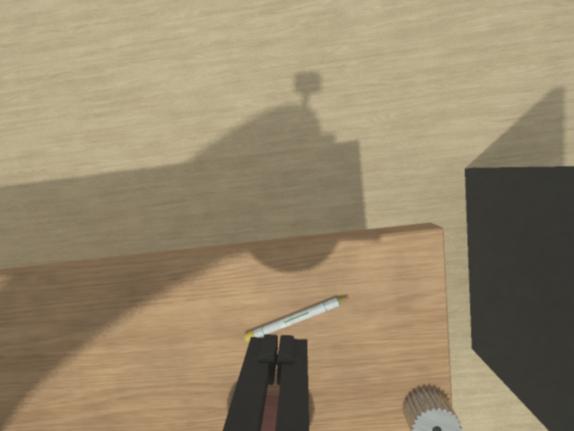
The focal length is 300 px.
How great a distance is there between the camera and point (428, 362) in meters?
0.265

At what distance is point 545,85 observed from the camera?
2.667ft

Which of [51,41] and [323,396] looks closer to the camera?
[323,396]

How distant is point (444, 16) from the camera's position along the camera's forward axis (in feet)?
2.630

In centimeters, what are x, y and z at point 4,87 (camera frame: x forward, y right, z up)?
(89.5, -84.2, 38.0)

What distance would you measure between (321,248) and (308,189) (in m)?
0.644

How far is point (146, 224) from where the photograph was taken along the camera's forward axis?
933 mm

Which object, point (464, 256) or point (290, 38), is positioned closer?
point (290, 38)

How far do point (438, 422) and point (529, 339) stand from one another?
59.9 centimetres

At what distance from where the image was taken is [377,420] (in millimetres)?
276

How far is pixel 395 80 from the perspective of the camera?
2.729 feet

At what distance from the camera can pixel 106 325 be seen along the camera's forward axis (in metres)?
0.277

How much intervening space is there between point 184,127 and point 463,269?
0.928 metres

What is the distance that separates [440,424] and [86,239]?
1.041 m

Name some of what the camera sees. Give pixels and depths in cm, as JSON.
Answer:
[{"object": "pen", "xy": [295, 318], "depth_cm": 25.8}, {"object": "gear", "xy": [430, 411], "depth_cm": 24.5}]

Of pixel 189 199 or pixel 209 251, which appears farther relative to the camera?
pixel 189 199

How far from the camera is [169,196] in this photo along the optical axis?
91.6 cm

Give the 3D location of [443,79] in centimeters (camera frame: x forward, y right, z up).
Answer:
(82.5, 42.9, 37.2)
